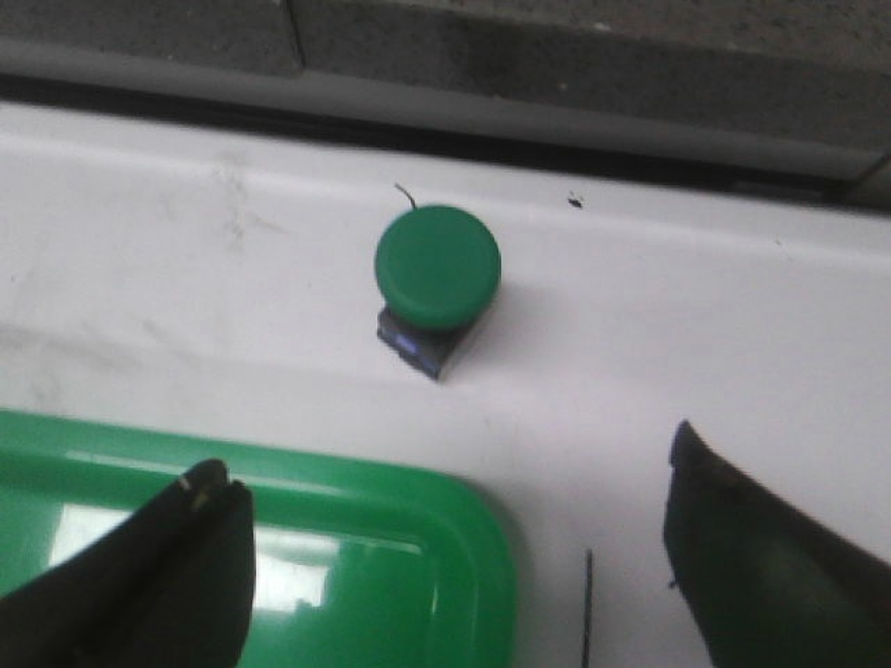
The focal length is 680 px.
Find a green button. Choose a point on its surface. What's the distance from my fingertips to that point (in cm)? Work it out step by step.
Where the fingertips would meet: at (459, 505), depth ~ 11.7 cm
Green button: at (437, 263), depth ~ 20.4 cm
Forward = object depth - fingertip depth = 20.4 - 11.7 = 8.7 cm
Right of the fingertips ~ -0.4 cm
Down from the fingertips ~ -4.8 cm
Total distance = sqrt(forward**2 + right**2 + down**2) = sqrt(8.7**2 + (-0.4)**2 + (-4.8)**2) = 9.9 cm
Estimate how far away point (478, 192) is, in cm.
29.3
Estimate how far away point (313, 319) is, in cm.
26.9
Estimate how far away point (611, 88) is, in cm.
23.1
